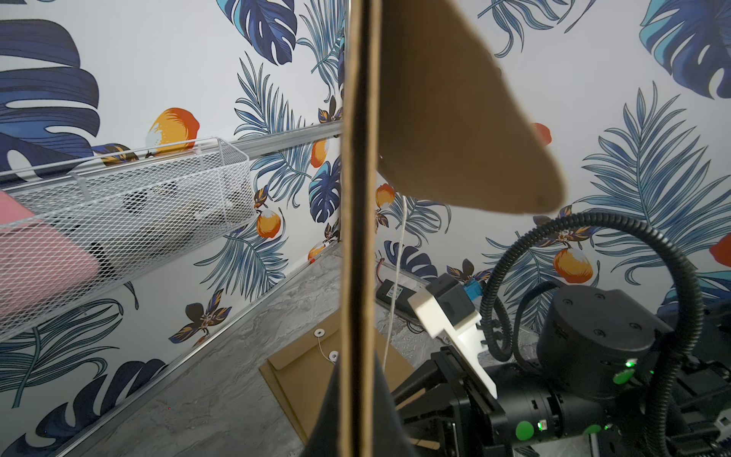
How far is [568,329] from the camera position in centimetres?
18.6

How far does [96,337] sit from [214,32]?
1.698 ft

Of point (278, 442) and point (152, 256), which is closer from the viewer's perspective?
point (152, 256)

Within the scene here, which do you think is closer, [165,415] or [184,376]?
[165,415]

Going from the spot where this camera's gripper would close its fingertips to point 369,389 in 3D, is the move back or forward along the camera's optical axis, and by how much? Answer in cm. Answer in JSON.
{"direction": "back", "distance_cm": 2.4}

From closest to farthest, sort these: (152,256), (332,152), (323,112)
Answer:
(152,256) → (323,112) → (332,152)

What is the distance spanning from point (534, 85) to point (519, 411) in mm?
575

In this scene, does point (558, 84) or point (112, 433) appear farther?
point (558, 84)

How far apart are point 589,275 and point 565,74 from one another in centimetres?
42.4

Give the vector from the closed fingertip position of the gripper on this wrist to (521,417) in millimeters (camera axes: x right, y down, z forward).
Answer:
(124, 94, 100)

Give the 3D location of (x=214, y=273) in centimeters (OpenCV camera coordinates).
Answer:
(-33.1, 12.2, 58.2)

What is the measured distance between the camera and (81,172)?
1.104 ft

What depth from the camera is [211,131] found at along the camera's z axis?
0.481 m

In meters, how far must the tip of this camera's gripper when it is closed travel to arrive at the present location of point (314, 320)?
0.602

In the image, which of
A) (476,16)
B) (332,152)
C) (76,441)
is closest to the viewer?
(76,441)

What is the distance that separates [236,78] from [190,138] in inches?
5.52

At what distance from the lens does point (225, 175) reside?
386mm

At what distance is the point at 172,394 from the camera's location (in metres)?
0.487

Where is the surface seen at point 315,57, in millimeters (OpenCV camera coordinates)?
(-112, -376, 646)

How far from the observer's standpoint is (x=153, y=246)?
13.01 inches

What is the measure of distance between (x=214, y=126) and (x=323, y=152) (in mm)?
343

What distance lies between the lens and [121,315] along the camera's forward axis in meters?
0.444

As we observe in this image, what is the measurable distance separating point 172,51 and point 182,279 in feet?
1.265

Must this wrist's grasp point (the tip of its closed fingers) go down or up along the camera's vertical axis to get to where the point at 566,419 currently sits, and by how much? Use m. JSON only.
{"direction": "down", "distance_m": 0.094}

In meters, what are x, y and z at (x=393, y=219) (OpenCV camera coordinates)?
(0.112, 0.009, 0.866)

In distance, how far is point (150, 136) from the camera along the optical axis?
1.321ft

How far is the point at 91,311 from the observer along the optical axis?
0.408 metres
